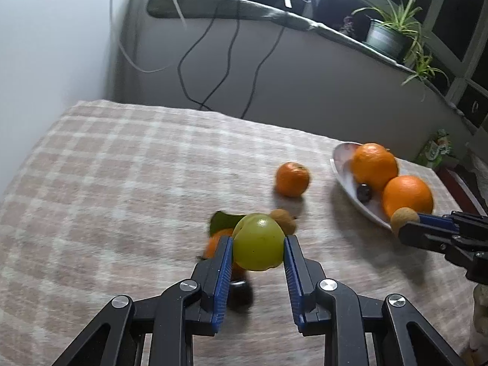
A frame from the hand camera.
What's the actual width across the green apple in centimeters? Answer: 2.6 centimetres
Give me the depth of the green apple. Give it in centimeters. Answer: 11.2 centimetres
Report the depth value at the potted plant located at (396, 35). Give it in centimeters. Answer: 53.3 centimetres
